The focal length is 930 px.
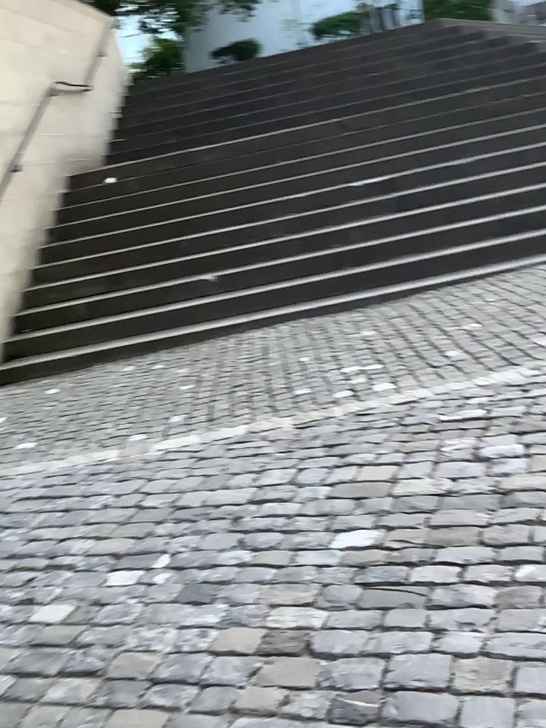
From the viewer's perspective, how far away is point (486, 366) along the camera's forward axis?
15.6 feet

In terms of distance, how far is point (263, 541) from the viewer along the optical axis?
325cm

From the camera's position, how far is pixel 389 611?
2.59 metres

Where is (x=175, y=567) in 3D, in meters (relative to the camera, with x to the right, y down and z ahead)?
(-0.33, 0.70, 3.19)

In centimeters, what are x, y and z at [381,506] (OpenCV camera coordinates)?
(38, 50, 331)

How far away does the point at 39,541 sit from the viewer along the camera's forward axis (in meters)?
3.67

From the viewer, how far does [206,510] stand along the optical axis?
366cm

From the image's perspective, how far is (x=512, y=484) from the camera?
326 cm

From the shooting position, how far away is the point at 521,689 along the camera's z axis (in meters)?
2.13

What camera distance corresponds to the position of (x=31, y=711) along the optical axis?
2448 millimetres

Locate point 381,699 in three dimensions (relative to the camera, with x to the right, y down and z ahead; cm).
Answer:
(25, 79, 220)

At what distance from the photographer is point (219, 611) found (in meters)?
2.81
